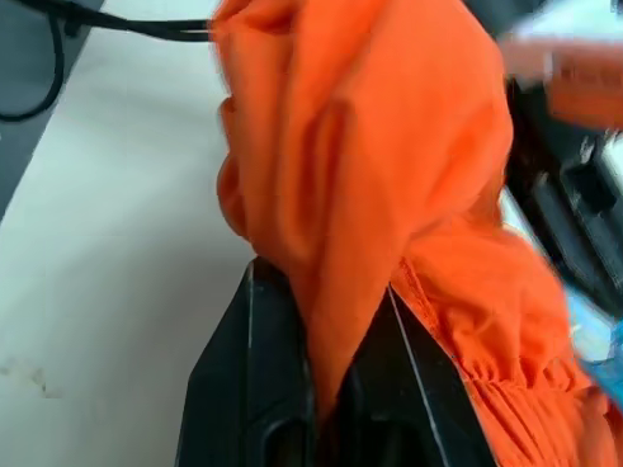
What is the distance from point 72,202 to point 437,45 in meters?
0.170

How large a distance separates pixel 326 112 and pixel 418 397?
0.124 ft

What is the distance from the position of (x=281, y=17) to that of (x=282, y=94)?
0.018 m

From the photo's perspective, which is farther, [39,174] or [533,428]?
[39,174]

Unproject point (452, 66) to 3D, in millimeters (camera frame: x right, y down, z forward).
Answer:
(22, -26, 77)

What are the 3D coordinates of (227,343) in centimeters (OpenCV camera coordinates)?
(-1.0, 1.4, 6.2)

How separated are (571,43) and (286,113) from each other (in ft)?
0.272

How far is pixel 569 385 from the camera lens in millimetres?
119

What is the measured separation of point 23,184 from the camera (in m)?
0.198

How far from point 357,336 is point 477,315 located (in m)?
0.048

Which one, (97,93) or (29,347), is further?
(97,93)

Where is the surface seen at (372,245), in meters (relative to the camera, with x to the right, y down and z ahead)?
(0.008, 0.001, 0.064)

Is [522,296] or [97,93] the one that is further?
[97,93]

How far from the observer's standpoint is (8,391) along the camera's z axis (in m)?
0.145

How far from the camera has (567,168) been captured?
5.79 inches

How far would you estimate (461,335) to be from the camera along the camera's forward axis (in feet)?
0.328

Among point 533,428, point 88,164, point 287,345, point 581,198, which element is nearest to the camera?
point 287,345

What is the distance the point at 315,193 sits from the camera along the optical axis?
0.216ft

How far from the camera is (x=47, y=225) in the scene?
18.9cm

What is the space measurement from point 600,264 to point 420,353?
0.118m

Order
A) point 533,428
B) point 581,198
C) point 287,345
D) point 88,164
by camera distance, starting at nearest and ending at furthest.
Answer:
point 287,345
point 533,428
point 581,198
point 88,164

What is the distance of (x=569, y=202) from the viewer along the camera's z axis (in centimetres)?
15.0

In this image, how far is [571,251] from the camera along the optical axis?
154 mm
